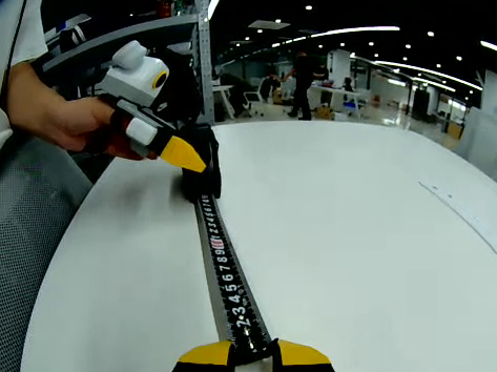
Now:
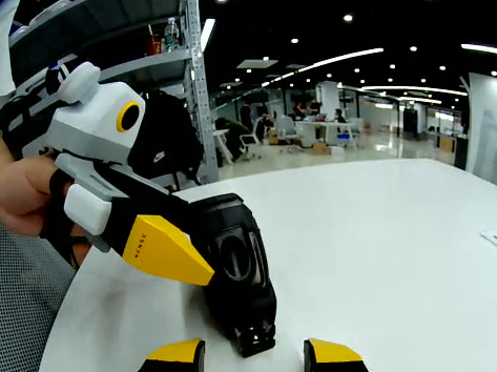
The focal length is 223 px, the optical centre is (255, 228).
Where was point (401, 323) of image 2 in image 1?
[307, 212]
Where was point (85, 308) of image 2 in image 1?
[100, 202]
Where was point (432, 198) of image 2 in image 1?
[388, 155]
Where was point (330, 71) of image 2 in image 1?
[344, 41]
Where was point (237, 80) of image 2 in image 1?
[247, 39]
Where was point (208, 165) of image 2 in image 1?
[206, 116]
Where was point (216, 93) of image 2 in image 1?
[225, 49]
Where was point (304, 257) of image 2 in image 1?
[255, 173]
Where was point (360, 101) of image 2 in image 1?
[373, 74]
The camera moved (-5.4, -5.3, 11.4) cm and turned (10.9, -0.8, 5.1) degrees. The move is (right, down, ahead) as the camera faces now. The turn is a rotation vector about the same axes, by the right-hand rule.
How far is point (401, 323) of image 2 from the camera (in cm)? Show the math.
In image 1: (307, 212)
Lens distortion: too large to triangulate
Estimated depth ≈ 14.1 cm
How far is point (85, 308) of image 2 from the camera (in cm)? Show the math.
In image 1: (100, 202)
Lens distortion: too large to triangulate
Estimated depth ≈ 18.6 cm
